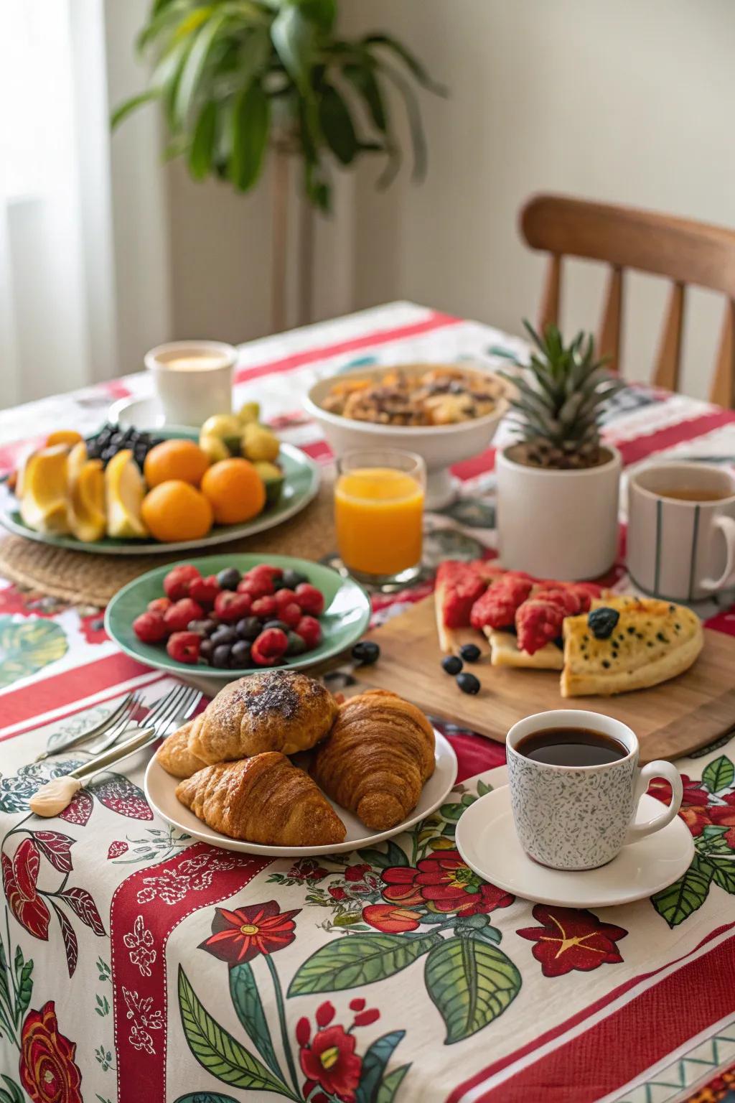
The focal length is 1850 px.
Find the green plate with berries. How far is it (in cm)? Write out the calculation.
Position in the image: (237, 615)
Opposite edges: (105, 622), (370, 609)
Apparent size = sqrt((370 - 105)^2 + (622 - 609)^2) = 265 px
True size ≈ 20.8 cm
Depth = focal length * true size / apparent size = 1850 * 20.8 / 265 = 145.2 cm
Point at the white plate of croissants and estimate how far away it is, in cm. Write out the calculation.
Position in the image: (300, 769)
Opposite edges: (146, 775), (456, 762)
Apparent size = sqrt((456 - 146)^2 + (775 - 762)^2) = 310 px
True size ≈ 20.7 cm
Depth = focal length * true size / apparent size = 1850 * 20.7 / 310 = 123.5 cm
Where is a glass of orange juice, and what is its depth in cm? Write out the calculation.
Position in the image: (380, 515)
Opposite edges: (377, 449), (384, 587)
Apparent size = sqrt((384 - 377)^2 + (587 - 449)^2) = 138 px
True size ≈ 12.0 cm
Depth = focal length * true size / apparent size = 1850 * 12.0 / 138 = 160.9 cm
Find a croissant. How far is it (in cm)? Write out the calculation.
Position in the image: (263, 802)
Opposite edges: (179, 782), (342, 822)
Apparent size = sqrt((342 - 179)^2 + (822 - 782)^2) = 168 px
True size ≈ 10.8 cm
Depth = focal length * true size / apparent size = 1850 * 10.8 / 168 = 118.9 cm
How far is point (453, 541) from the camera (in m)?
1.694
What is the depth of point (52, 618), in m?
1.544
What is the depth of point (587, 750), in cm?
118.3
